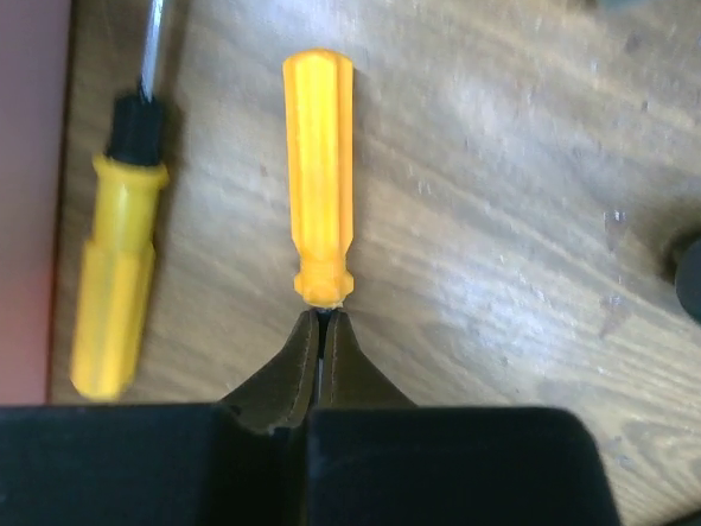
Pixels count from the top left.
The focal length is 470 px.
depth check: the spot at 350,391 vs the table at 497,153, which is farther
The table at 497,153
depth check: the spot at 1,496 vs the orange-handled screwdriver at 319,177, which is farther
The orange-handled screwdriver at 319,177
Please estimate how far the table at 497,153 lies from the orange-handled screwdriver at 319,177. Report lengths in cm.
5.2 centimetres
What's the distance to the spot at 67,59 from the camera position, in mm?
126 millimetres
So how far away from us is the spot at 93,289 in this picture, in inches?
5.3 inches
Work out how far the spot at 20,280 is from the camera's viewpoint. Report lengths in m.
0.130 metres
